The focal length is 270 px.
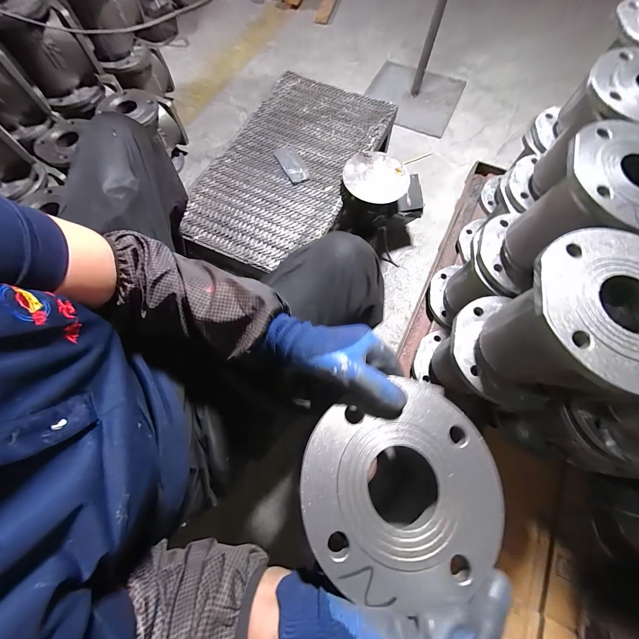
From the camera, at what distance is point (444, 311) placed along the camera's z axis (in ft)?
2.230

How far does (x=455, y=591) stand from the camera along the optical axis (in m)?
0.221

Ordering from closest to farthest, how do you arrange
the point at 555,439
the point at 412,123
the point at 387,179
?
the point at 555,439 → the point at 387,179 → the point at 412,123

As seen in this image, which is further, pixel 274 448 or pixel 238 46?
pixel 238 46

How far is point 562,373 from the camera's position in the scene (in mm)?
339

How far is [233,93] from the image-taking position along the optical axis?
1.184 meters

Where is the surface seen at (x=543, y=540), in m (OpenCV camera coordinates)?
(0.439, 0.434, 0.541)

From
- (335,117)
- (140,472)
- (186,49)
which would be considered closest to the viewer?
(140,472)

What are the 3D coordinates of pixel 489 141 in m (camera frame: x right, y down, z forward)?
(0.647, -0.680, 1.046)

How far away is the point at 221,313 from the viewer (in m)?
0.277

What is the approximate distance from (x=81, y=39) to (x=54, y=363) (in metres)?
1.110

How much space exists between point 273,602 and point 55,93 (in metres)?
1.272

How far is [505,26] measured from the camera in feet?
4.092

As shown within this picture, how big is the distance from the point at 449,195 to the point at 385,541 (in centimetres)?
106.5

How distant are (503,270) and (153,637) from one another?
64.4 centimetres

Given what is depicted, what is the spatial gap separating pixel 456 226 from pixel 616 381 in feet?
2.101

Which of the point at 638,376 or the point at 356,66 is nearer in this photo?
the point at 638,376

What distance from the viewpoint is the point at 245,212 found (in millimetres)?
692

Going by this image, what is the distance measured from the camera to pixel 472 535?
238 mm

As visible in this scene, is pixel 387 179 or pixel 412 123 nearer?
pixel 387 179

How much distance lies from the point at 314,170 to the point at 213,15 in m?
1.214

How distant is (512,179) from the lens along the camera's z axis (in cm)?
56.9

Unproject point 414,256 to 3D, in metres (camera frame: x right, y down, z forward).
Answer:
(0.307, -0.206, 0.888)
